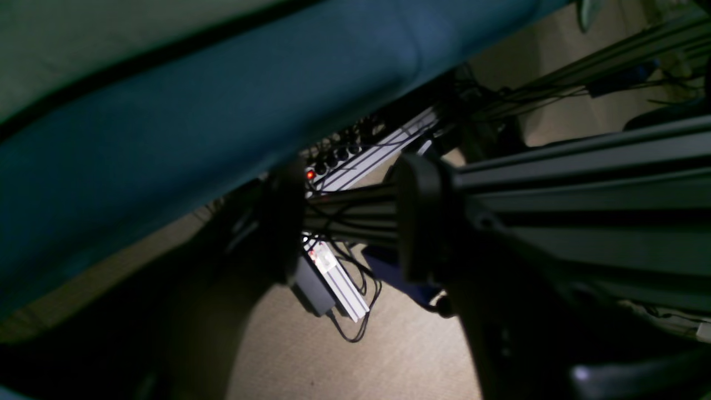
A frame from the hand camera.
<question>What is the depth value of the white power strip at column 366, row 155? Tell me briefly.</question>
<answer>About 41.2 in from the camera.</answer>
<question>What is the depth value of the point at column 301, row 63? Tell me briefly.</question>
<answer>About 6.6 in from the camera.</answer>
<question>What is the depth value of the point at column 158, row 96? Tell me briefly.</question>
<answer>About 5.5 in from the camera.</answer>
<question>What is the depth value of the point at column 60, row 205? Tell me briefly.</question>
<answer>About 5.0 in from the camera.</answer>
<question>What is the depth value of the point at column 274, row 31? Tell me briefly.</question>
<answer>About 6.4 in from the camera.</answer>
<question>What is the depth value of the point at column 110, row 21? Tell me briefly.</question>
<answer>About 5.3 in from the camera.</answer>
